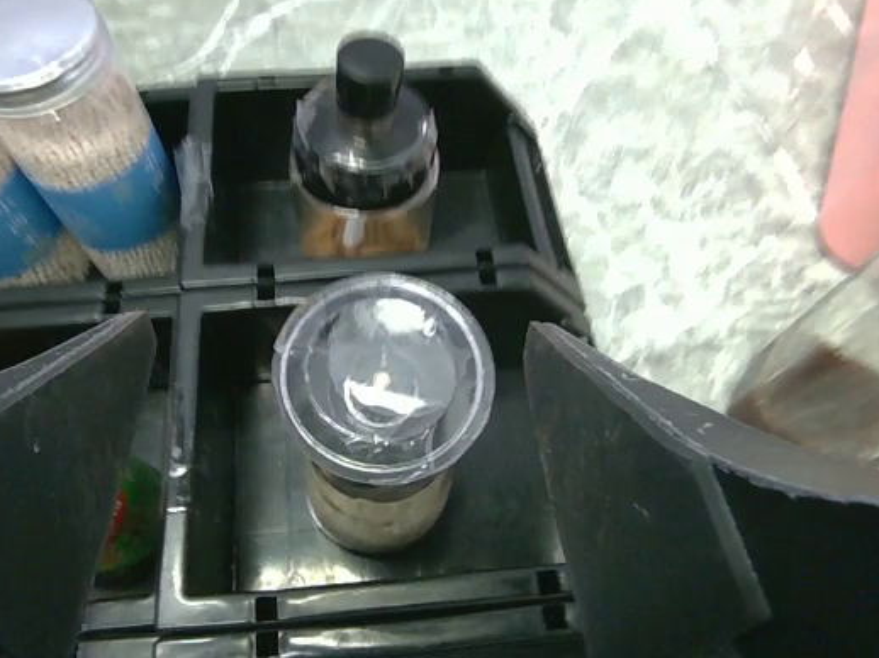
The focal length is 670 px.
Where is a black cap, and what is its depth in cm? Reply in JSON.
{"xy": [369, 60], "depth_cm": 23.9}
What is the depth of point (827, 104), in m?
0.414
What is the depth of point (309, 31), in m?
0.468
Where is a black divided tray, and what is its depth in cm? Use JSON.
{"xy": [248, 560], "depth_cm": 28.3}
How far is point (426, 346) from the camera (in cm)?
19.1
